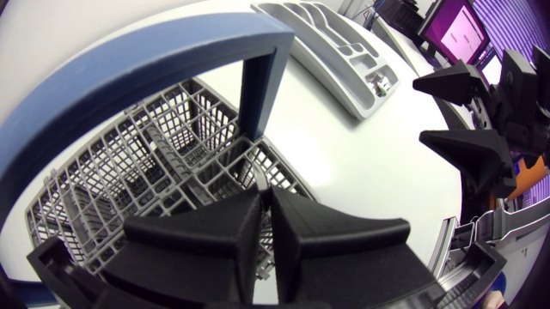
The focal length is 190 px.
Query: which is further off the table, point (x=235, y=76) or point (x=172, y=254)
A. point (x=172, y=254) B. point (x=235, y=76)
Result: A
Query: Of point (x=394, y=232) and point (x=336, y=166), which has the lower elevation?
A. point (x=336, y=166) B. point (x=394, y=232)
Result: A
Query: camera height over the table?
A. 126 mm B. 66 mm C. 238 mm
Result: C
